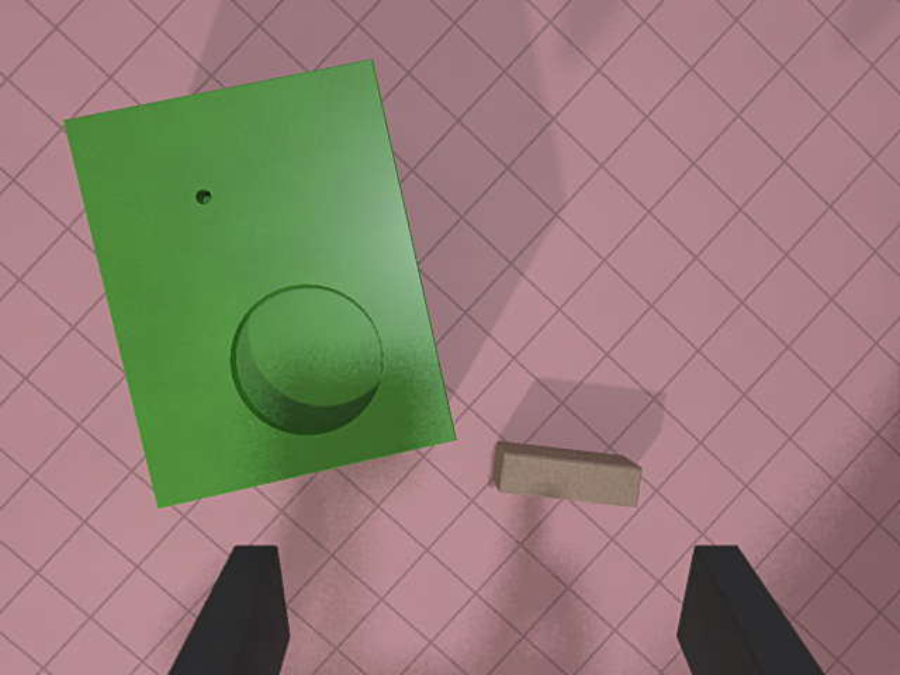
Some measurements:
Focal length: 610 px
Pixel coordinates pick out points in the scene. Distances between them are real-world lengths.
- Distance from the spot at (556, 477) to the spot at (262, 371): 4.3 inches
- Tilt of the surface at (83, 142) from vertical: 90 deg
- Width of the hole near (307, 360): 1.7 inches
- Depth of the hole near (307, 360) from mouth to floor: 0.2 inches
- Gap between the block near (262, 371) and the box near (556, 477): 0.9 inches
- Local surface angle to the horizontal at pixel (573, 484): 0 deg
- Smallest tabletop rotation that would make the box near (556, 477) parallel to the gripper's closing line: 7 deg
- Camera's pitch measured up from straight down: 4 deg
